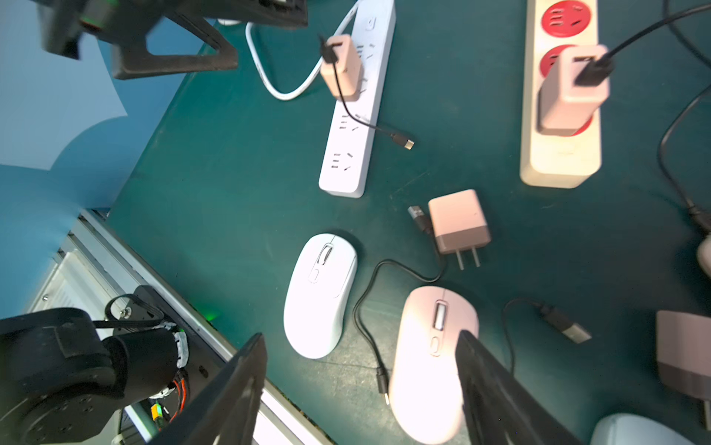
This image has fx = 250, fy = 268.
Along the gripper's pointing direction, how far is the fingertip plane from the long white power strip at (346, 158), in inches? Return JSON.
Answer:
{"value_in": 7.8}
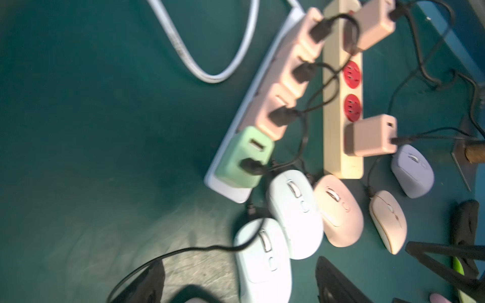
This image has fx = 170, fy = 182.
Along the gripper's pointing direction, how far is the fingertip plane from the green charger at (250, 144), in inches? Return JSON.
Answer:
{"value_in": 2.1}
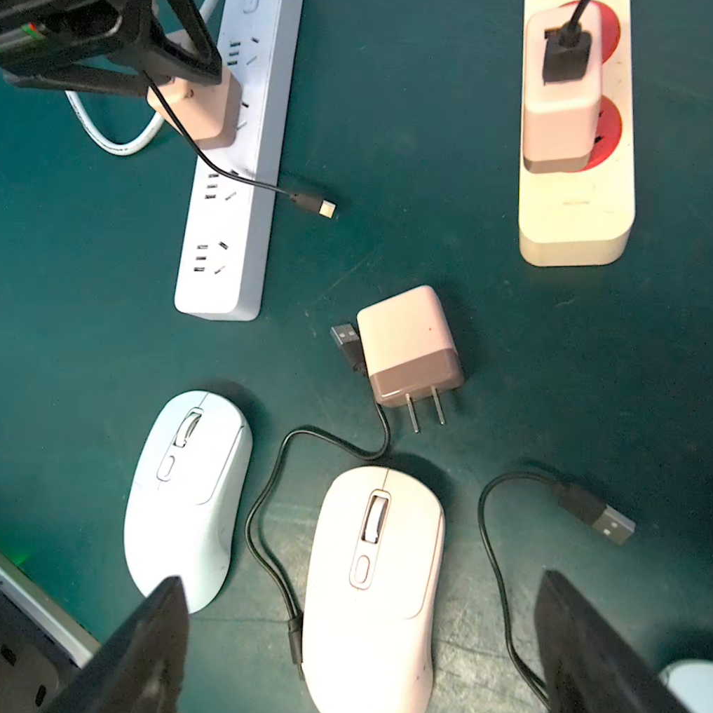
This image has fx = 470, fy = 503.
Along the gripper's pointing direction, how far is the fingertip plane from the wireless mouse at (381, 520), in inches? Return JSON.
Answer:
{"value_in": 3.6}
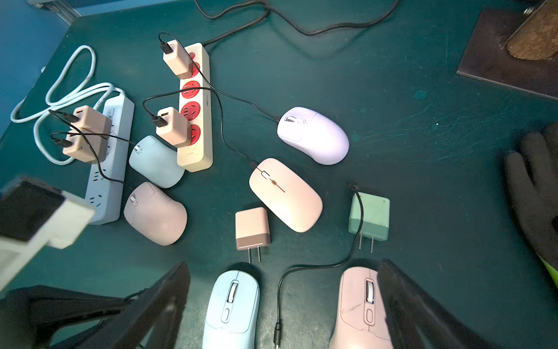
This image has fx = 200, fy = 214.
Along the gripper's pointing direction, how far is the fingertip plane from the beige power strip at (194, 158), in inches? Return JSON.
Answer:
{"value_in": 8.6}
